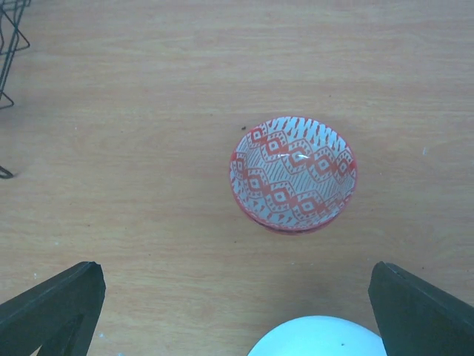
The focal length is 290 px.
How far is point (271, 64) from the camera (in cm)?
41.9
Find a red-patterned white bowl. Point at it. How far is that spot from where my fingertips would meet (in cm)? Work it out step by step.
Where the fingertips would meet: at (236, 279), depth: about 9.5 cm
Red-patterned white bowl: at (293, 172), depth: about 31.5 cm
Forward = object depth - fingertip depth = 31.5 - 9.5 = 22.0 cm
Right of the fingertips: about 6.3 cm
Down from the fingertips: about -3.8 cm
Distance = sqrt(forward^2 + right^2 + down^2) = sqrt(22.0^2 + 6.3^2 + (-3.8)^2) = 23.2 cm
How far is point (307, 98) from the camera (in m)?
0.387
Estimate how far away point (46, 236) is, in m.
0.340
